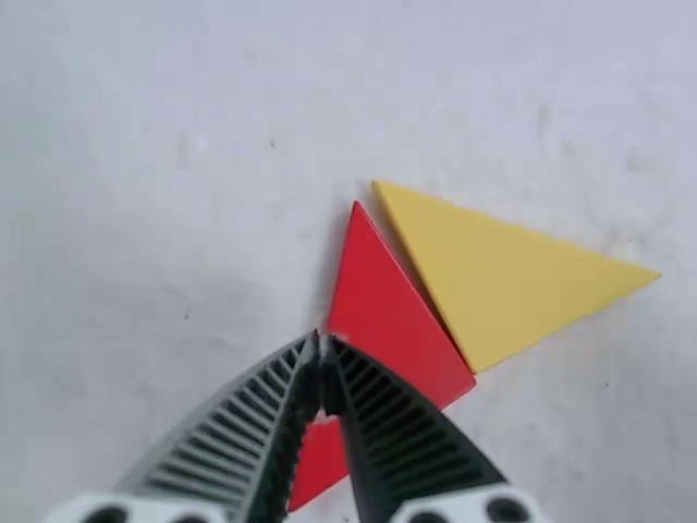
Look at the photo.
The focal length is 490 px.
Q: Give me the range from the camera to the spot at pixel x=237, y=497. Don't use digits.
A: eight centimetres
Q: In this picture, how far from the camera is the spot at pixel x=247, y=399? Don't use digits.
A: ten centimetres
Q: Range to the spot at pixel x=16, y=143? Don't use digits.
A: sixteen centimetres
